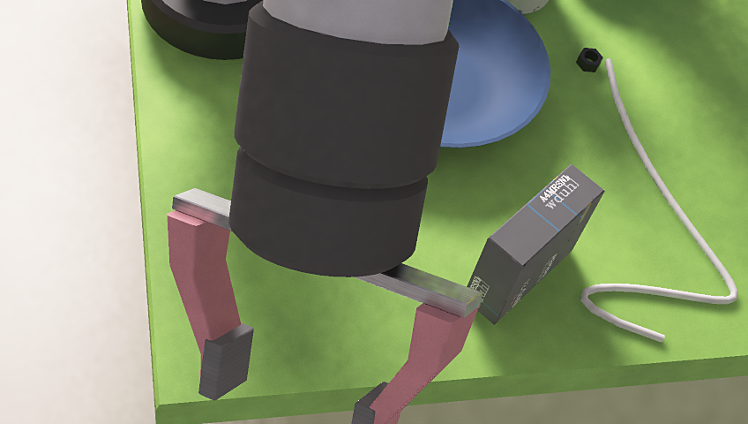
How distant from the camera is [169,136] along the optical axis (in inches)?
31.11

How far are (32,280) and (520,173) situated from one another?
0.795 meters

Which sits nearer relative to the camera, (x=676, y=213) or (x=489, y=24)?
(x=676, y=213)

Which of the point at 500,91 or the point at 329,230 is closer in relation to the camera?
the point at 329,230

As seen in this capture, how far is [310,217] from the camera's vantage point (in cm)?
41.0

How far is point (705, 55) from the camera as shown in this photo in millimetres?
910

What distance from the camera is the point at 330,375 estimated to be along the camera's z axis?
2.334 feet

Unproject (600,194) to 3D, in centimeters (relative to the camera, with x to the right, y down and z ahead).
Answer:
(13.8, -1.0, 72.9)

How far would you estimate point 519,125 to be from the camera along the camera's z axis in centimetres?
80.1

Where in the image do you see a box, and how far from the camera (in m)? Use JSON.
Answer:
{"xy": [534, 242], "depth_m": 0.701}

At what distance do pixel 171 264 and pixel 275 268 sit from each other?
0.275m

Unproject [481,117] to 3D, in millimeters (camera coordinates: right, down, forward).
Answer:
(75, -66, 835)

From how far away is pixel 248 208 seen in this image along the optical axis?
42.2 centimetres

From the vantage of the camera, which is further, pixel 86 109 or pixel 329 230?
pixel 86 109

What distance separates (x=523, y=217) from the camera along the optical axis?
0.709 m

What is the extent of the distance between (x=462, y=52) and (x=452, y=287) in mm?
461

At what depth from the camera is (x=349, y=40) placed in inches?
15.30

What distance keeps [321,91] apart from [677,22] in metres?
0.599
